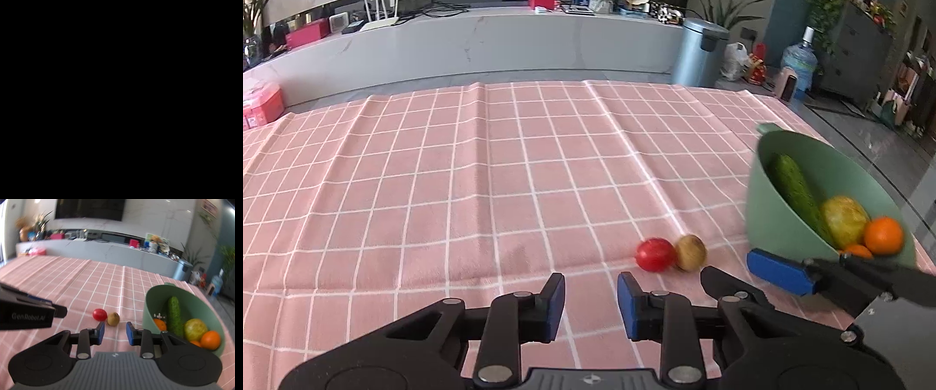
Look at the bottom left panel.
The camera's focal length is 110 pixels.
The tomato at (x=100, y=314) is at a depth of 0.7 ft.
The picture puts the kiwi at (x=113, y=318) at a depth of 0.7 ft.
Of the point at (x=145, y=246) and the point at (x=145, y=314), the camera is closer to the point at (x=145, y=314).
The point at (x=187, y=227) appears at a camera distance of 4.2 ft.
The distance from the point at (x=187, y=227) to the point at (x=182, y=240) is 0.9 ft.
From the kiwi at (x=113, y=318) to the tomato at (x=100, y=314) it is 0.1 ft.
